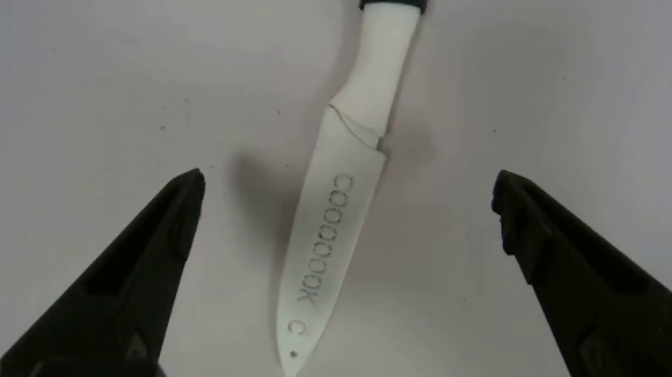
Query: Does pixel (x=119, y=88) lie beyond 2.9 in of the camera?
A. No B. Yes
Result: B
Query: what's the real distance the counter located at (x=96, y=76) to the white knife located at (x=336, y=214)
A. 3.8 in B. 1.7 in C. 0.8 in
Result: A
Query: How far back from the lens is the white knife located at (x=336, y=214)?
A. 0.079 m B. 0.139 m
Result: B
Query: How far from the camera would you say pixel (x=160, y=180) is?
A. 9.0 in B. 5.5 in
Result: B
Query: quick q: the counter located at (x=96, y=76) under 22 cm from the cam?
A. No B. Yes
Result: B
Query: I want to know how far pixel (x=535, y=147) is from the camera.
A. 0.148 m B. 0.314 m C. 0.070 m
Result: A
